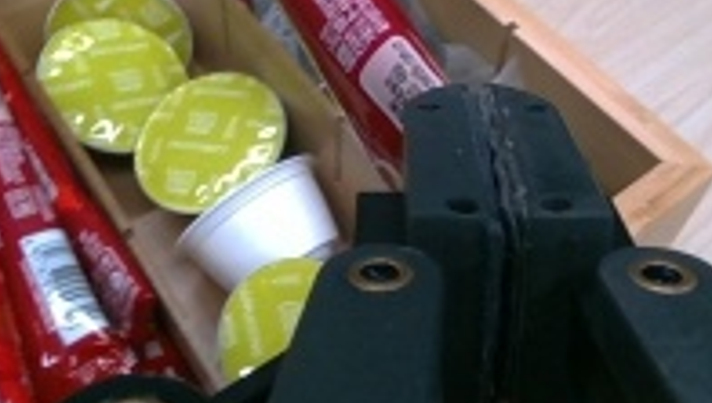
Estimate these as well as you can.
> Can you tell me whether the spot at (x=593, y=216) or the spot at (x=539, y=81) is closer to the camera?
Going with the spot at (x=593, y=216).
> The spot at (x=506, y=49) or the spot at (x=623, y=27), which one's closer?
Closer: the spot at (x=506, y=49)
> What depth would a depth sensor at the camera report for the spot at (x=281, y=78)? A rough figure will do.
Approximately 10 inches.
> Does the spot at (x=110, y=96) sit beyond the 20 inches mark from the camera?
no
> From this vantage point, how far off is the spot at (x=89, y=114)? A rough figure will do.
I'd estimate 11 inches.
